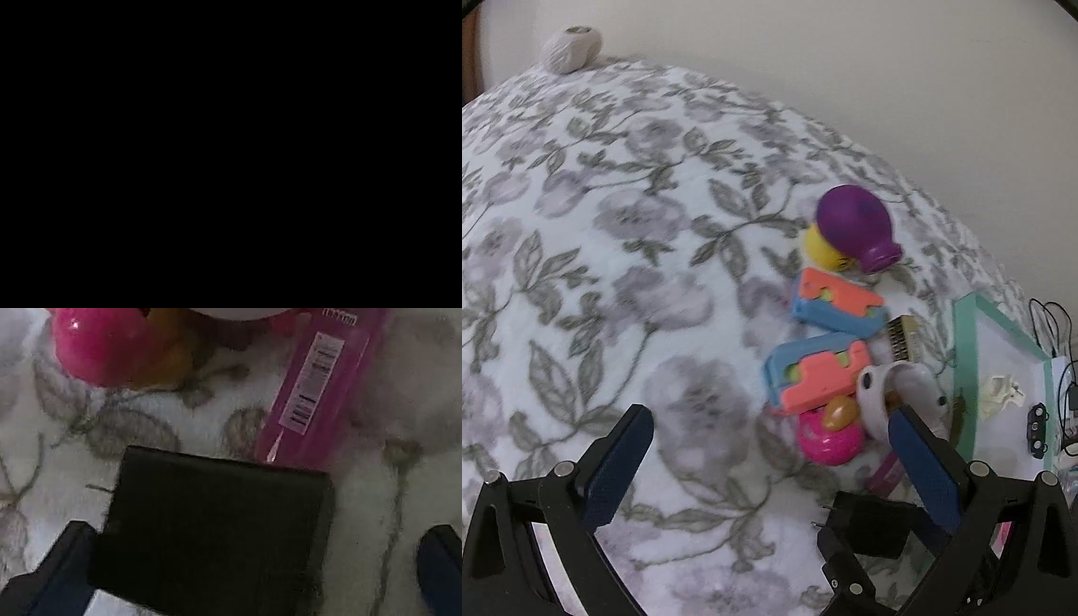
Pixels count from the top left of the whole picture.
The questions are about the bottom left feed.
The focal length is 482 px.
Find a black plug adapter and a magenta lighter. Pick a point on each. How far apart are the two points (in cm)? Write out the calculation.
Black plug adapter: pixel (213, 549), depth ≈ 10.2 cm
Magenta lighter: pixel (338, 331), depth ≈ 12.3 cm
Gap across the image ≈ 5.9 cm
Depth gap = 12.3 − 10.2 = 2.1 cm
Distance = √(gap across the image² + depth gap²) = √(5.9² + 2.1²) = 6.3 cm
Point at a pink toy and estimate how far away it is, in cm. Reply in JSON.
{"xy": [104, 340], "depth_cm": 12.4}
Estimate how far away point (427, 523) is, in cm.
12.1
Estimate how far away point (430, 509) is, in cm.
12.2
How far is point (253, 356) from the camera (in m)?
0.148
